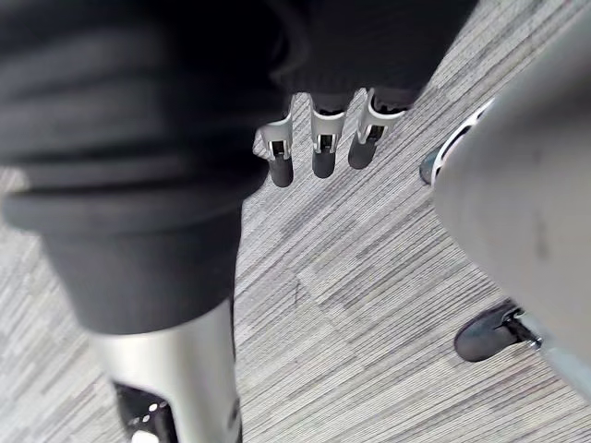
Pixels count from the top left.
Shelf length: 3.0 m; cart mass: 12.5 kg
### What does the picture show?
Black and silver robotic hand parts are seen close up above a grey streaked floor.

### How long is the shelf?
3.0 m

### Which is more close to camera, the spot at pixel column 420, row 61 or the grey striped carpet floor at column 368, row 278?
the spot at pixel column 420, row 61

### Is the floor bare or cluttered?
The visible floor is bare.

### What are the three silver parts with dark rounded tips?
Robotic fingers

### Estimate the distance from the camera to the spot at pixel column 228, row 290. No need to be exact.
approximately 0.07 m

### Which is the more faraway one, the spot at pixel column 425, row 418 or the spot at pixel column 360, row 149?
the spot at pixel column 425, row 418

